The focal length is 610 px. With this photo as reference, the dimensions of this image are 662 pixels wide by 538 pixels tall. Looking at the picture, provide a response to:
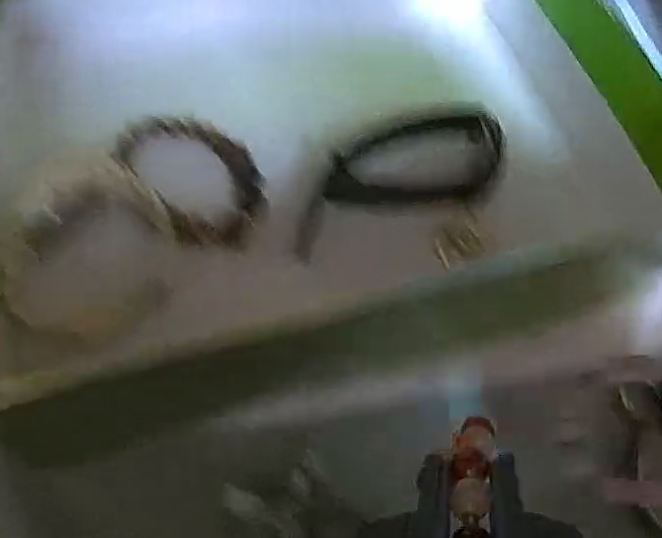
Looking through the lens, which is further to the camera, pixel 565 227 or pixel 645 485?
pixel 565 227

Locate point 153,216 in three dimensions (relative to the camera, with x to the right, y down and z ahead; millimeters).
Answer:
(-67, -20, 221)

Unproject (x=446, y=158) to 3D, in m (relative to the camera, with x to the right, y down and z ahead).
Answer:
(0.051, -0.050, 0.270)

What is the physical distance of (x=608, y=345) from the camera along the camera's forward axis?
239 millimetres

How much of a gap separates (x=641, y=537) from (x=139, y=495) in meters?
0.189

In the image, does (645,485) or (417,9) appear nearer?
(645,485)

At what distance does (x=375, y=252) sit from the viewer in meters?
0.241

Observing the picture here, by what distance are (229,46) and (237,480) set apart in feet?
0.654

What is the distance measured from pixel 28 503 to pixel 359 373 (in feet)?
0.411

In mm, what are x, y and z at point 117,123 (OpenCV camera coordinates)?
(-96, -64, 251)

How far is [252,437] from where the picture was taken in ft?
0.656

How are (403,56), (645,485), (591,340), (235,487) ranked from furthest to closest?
(403,56)
(591,340)
(645,485)
(235,487)

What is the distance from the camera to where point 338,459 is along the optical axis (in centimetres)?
20.1

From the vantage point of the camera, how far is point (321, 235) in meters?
0.241

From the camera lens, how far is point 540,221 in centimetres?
26.3

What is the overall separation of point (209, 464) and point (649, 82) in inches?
9.35

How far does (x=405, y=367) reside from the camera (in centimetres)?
21.9

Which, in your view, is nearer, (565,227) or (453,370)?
(453,370)

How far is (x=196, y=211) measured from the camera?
0.237 m

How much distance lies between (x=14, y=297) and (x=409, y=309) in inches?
5.19

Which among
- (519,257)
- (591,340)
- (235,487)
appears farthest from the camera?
(591,340)

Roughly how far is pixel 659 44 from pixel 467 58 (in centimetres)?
17.6

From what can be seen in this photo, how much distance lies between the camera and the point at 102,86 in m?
0.259
